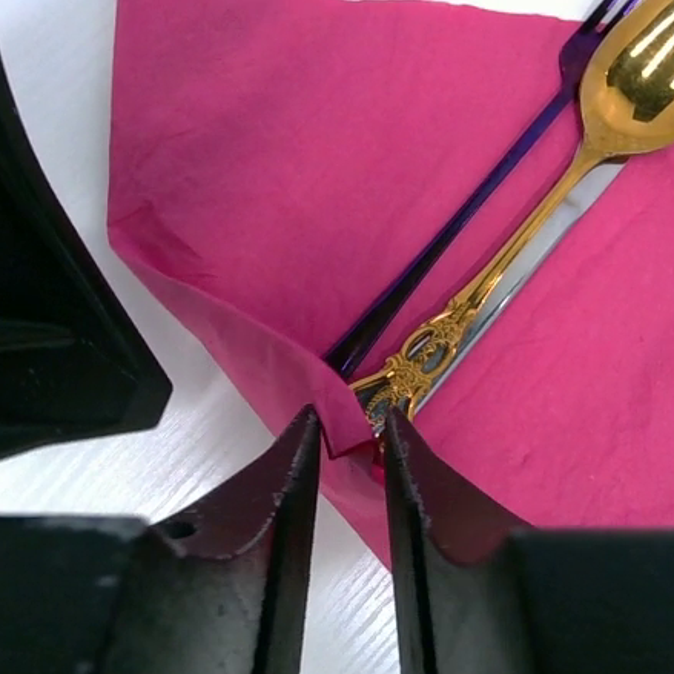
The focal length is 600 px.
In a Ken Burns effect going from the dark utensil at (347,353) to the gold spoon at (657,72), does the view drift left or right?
right
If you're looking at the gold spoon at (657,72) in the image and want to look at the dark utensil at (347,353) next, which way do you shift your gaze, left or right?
left
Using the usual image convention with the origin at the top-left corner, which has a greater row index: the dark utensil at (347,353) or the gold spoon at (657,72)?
the dark utensil
